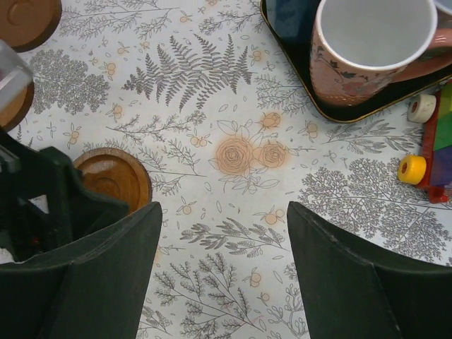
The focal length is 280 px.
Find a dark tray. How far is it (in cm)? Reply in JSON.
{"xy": [394, 93], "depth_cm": 26.6}
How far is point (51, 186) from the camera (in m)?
0.178
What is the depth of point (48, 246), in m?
0.200
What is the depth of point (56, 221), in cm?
19.0
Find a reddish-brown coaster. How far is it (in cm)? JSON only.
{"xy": [29, 21], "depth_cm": 36.6}
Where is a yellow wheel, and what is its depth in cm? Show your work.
Location: (413, 165)
Edge pixels: (408, 183), (415, 155)
Size in pixels = sqrt((415 - 408)**2 + (183 - 155)**2) = 29 px
True size ~ 2.7 cm
Distance from the camera = focal length * true size / size in pixels = 280 * 2.7 / 29 = 26.1 cm
